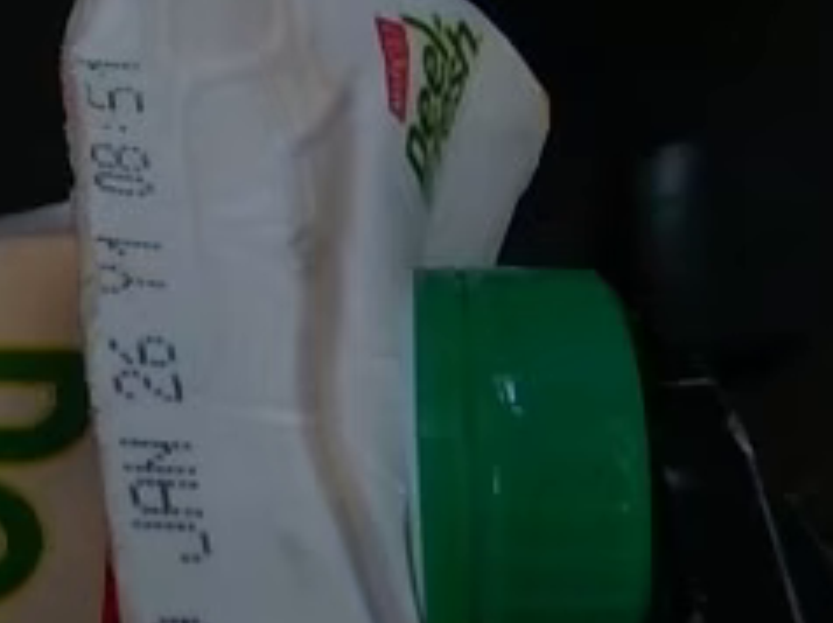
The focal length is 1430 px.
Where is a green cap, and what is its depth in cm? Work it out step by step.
Location: (530, 404)
Edges: (418, 502), (649, 502)
Apparent size = 649 - 418 = 231 px
Actual size ~ 1.2 cm
Depth = focal length * actual size / apparent size = 1430 * 1.2 / 231 = 7.4 cm
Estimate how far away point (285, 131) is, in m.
0.09
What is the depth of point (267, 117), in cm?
8.7
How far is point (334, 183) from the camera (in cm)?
8.5
